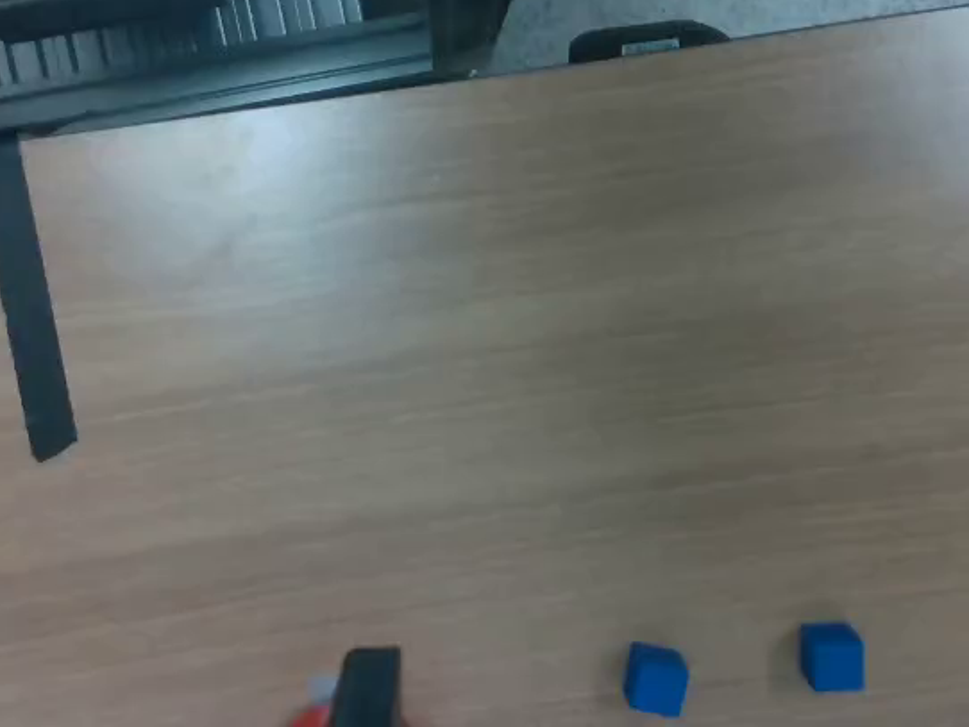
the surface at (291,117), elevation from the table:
0.0 cm
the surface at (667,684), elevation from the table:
2.7 cm
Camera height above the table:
54.7 cm
